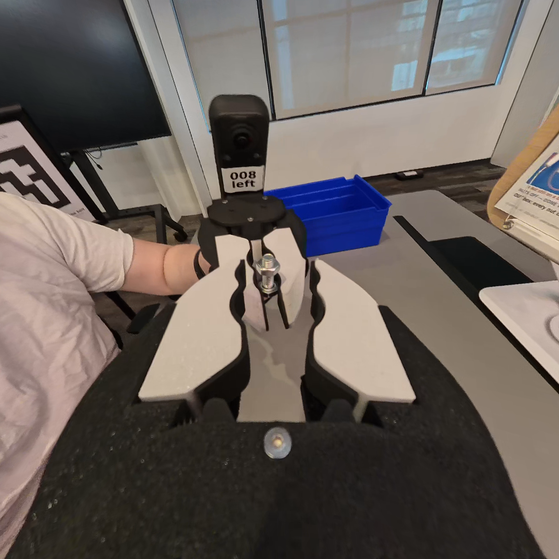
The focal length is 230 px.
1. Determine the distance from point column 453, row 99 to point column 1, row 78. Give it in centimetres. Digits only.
349.0
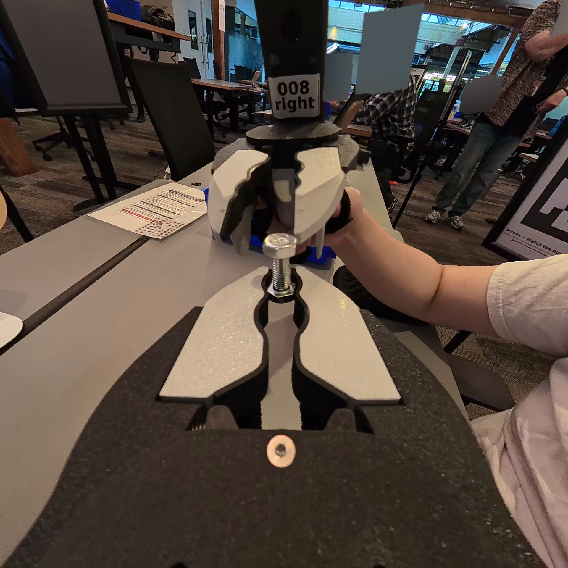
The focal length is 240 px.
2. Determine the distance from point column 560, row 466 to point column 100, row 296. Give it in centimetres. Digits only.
59.5
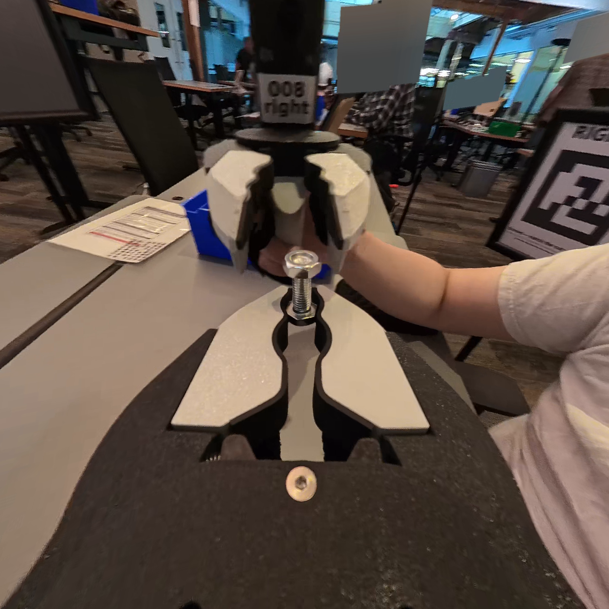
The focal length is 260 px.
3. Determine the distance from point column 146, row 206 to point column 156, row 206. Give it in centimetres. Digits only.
2.4
